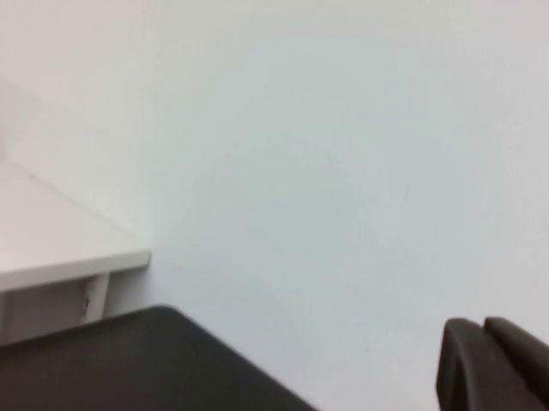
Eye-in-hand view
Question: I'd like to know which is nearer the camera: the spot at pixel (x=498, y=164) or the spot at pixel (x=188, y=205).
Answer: spot at pixel (x=498, y=164)

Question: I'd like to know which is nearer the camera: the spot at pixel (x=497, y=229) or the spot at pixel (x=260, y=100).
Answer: spot at pixel (x=497, y=229)

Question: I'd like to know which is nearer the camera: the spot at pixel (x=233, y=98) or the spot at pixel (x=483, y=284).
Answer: spot at pixel (x=483, y=284)

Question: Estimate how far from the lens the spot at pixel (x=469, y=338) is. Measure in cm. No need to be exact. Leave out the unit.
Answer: 10

